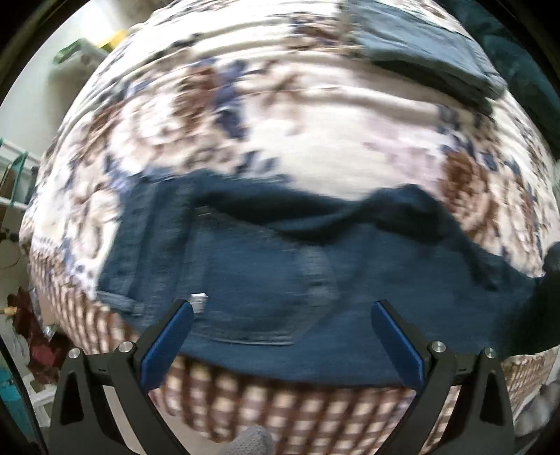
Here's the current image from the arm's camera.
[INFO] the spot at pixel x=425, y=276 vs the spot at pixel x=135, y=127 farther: the spot at pixel x=135, y=127
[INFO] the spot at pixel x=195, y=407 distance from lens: 6.7 in
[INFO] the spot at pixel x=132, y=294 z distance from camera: 6.6 in
